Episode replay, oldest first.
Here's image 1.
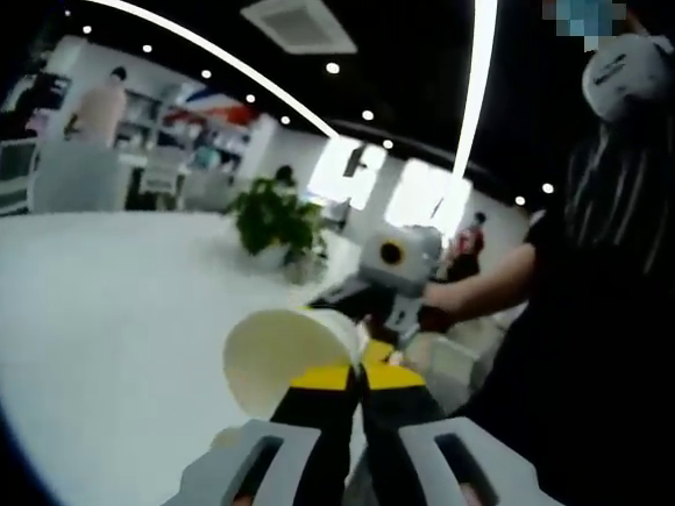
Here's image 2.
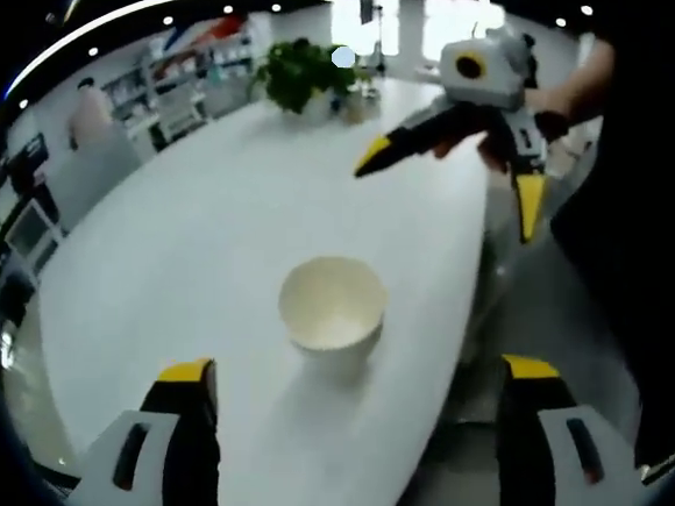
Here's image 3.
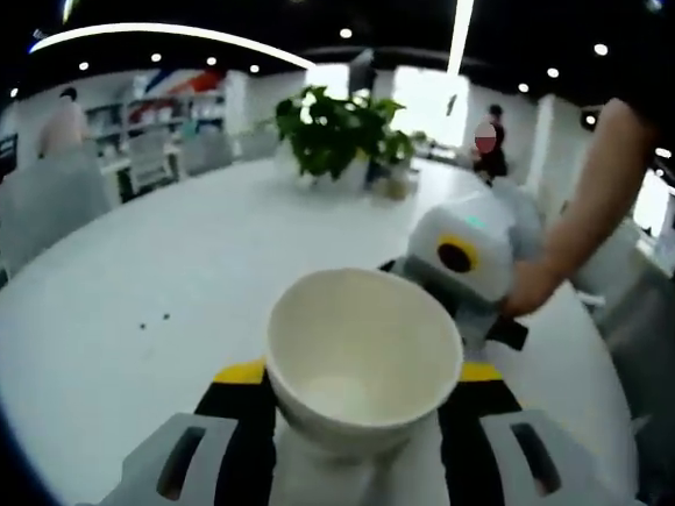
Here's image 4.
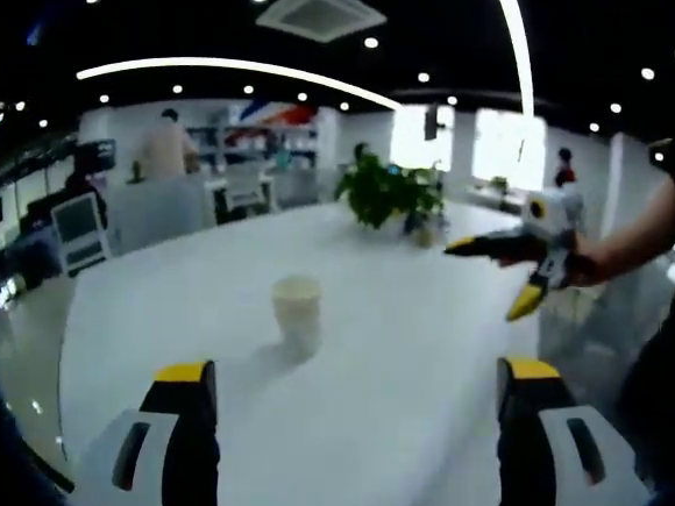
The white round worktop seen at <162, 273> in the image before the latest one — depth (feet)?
roughly 1.0ft
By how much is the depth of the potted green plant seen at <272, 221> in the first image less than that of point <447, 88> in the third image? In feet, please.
10.8ft
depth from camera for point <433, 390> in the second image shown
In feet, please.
roughly 0.7ft
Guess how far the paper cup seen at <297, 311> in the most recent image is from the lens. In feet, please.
roughly 1.1ft
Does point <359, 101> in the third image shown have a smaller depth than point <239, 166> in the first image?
yes
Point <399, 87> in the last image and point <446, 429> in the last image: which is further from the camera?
point <399, 87> in the last image
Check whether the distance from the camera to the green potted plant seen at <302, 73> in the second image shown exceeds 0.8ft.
yes
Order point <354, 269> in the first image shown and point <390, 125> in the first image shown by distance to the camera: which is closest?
point <354, 269> in the first image shown
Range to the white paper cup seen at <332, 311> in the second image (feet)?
roughly 0.5ft
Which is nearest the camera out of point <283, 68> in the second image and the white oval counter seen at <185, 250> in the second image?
the white oval counter seen at <185, 250> in the second image
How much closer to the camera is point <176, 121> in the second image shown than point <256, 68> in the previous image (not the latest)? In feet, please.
9.2ft
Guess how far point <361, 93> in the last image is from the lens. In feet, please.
roughly 14.8ft
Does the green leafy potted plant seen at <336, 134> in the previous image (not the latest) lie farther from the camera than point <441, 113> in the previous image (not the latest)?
no
